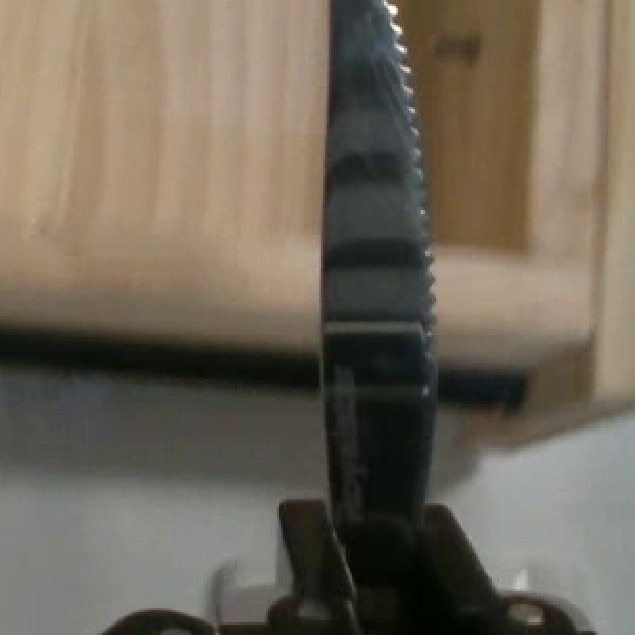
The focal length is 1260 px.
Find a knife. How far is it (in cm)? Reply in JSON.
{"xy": [371, 221], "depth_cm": 16.8}
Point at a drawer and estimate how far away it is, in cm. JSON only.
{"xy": [93, 78], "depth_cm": 37.7}
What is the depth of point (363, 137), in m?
0.17
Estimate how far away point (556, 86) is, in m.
0.30
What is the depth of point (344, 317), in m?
0.17
